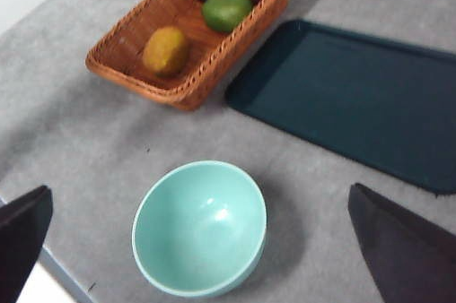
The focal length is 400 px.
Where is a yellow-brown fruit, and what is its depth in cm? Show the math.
Pixel: (166, 48)
Edges: (155, 73), (178, 28)
Apparent size = √((178 - 155)² + (73 - 28)²) = 51 px
Physical size ≈ 6.8 cm
Distance = focal length × physical size / apparent size = 400 × 6.8 / 51 = 53.3 cm
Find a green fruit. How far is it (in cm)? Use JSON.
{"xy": [226, 12], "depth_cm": 52.4}
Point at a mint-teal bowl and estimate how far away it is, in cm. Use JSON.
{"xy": [199, 229], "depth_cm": 39.4}
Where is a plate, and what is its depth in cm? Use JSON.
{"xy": [354, 102], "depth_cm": 43.6}
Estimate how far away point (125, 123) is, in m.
0.532
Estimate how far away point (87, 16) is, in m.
0.739
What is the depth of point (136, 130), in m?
0.517
